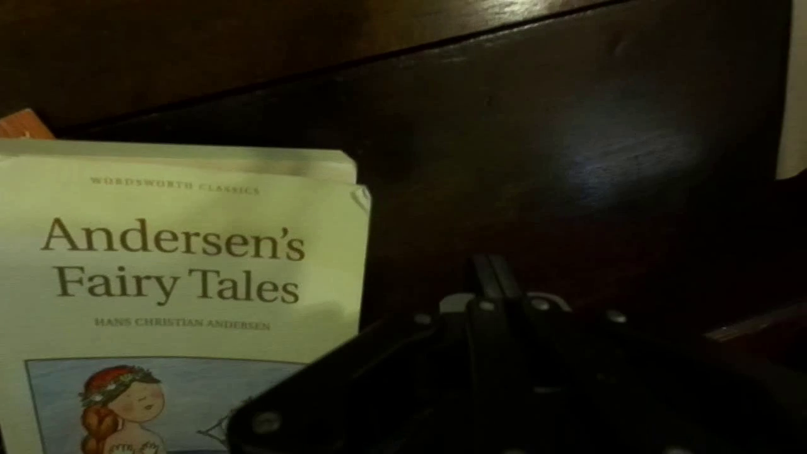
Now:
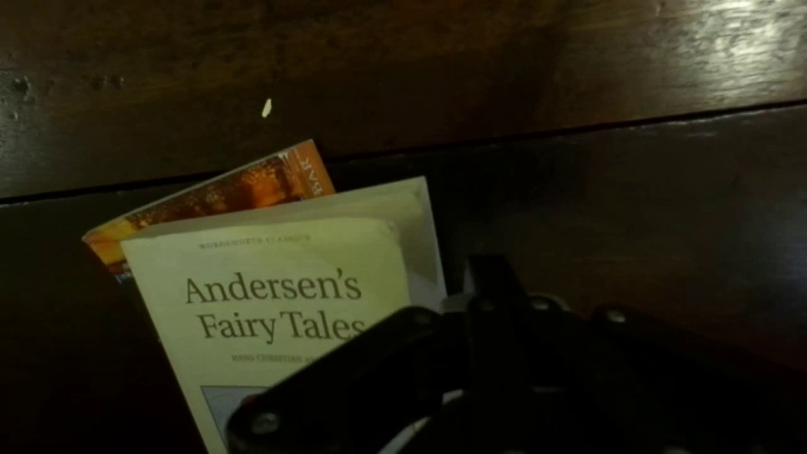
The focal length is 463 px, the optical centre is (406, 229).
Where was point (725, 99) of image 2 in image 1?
[468, 23]
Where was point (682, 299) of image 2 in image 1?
[469, 215]
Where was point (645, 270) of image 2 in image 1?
[434, 195]
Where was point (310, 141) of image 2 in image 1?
[27, 111]
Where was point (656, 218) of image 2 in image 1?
[432, 145]
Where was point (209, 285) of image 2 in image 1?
moved
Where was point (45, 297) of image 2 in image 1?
out of view
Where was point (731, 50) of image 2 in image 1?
out of view
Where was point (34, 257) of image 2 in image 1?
out of view
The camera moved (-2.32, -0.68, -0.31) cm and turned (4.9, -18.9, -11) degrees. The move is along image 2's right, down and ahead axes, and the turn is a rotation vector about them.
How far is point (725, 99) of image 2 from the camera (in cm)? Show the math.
In image 1: (468, 23)
Lens distortion: small
With the camera's turn undone = (468, 23) rotated by (-4.9, 18.9, 11) degrees = (671, 80)
Shift in x = 671 - 725 = -54 px
Pixels from centre = 671 - 406 = 265 px
Depth = (focal length * move right - pixels from centre * move ahead) / shift = (463 * (-2.32) - 265 * (-0.31)) / (-54) = (-1074.16 - (-82.15)) / (-54) = -992.01 / (-54) = 18.4 cm
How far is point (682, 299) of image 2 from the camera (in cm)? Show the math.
In image 1: (469, 215)
Lens distortion: small
With the camera's turn undone = (469, 215) rotated by (-4.9, 18.9, 11) degrees = (635, 285)
Shift in x = 635 - 682 = -47 px
Pixels from centre = 635 - 406 = 229 px
Depth = (focal length * move right - pixels from centre * move ahead) / shift = (463 * (-2.32) - 229 * (-0.31)) / (-47) = (-1074.16 - (-70.99)) / (-47) = -1003.17 / (-47) = 21.3 cm
